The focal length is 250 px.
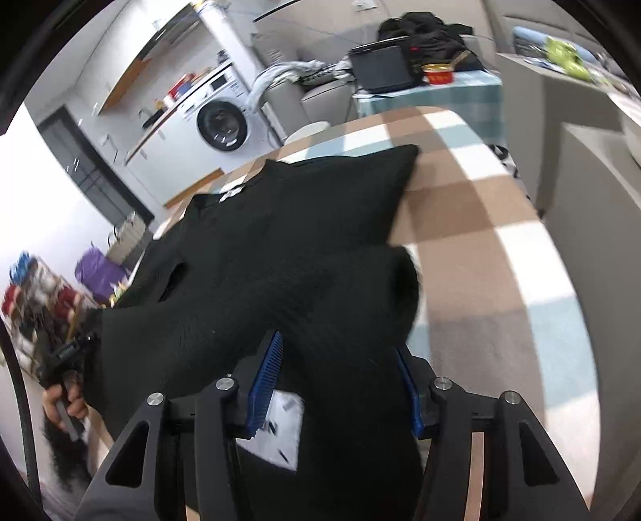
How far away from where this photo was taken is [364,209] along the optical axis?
204 millimetres

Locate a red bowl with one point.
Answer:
(438, 74)

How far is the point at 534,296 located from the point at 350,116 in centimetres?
174.6

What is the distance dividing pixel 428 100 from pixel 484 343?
931 mm

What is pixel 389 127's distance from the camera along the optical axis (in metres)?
0.323

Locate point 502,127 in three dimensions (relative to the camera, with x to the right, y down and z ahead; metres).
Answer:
(0.679, -0.593, 0.660)

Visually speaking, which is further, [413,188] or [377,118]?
[377,118]

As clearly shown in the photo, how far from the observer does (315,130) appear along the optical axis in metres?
1.325

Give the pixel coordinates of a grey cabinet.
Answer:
(592, 192)

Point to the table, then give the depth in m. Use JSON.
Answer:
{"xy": [480, 225], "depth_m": 0.165}

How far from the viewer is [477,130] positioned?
2.367ft

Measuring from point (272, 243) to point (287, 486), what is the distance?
0.202m

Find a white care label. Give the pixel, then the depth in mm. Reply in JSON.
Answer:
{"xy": [281, 425], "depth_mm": 121}

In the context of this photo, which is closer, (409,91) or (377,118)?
(377,118)

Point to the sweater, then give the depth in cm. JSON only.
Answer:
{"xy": [281, 241], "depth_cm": 22.9}

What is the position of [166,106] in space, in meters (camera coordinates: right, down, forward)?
(-1.907, -1.982, 1.865)

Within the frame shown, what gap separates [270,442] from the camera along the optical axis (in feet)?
0.383

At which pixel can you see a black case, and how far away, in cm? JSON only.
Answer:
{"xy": [380, 68], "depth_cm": 70.3}

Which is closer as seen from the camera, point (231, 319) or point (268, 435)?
point (268, 435)

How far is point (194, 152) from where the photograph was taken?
2158mm

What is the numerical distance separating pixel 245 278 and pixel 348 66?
66.60 inches

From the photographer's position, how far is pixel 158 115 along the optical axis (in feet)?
6.301

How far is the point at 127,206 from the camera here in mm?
2430
